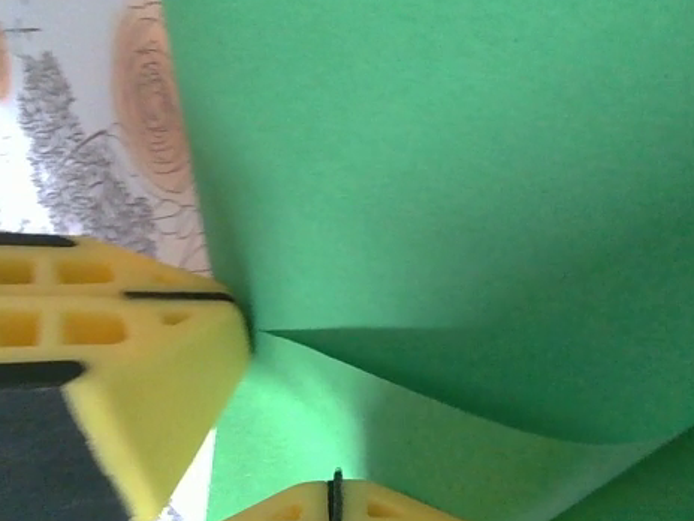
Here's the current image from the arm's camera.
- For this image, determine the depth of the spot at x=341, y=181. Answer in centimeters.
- 9.2 cm
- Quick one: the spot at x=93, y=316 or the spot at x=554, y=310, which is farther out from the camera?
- the spot at x=93, y=316
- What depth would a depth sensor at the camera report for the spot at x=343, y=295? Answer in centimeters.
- 9.7 cm
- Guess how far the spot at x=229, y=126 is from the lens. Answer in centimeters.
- 10.9 cm
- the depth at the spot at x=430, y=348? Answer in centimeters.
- 8.7 cm
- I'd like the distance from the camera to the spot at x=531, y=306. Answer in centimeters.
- 7.4 cm
